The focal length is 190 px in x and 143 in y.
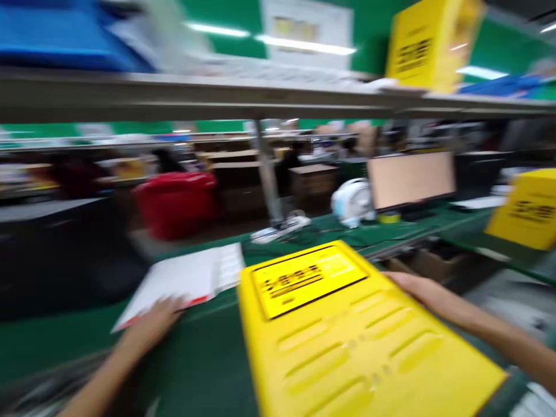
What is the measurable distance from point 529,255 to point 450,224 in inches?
10.75

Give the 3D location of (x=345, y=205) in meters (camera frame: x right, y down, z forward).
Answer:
(0.297, -0.017, 0.777)

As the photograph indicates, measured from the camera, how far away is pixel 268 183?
835 millimetres

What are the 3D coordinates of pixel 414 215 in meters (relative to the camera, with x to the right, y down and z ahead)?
(0.713, 0.049, 0.852)

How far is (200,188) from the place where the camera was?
2.27 m

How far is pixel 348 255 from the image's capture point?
35.9 centimetres

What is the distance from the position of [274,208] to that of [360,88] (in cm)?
66.5

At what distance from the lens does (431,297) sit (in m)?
0.22

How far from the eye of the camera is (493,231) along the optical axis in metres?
0.54

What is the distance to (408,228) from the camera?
2.437ft

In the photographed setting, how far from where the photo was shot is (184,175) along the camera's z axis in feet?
7.39

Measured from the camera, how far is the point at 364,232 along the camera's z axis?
2.513ft

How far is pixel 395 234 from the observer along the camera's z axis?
0.72 meters

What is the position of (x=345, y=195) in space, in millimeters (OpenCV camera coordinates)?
(293, -76, 764)
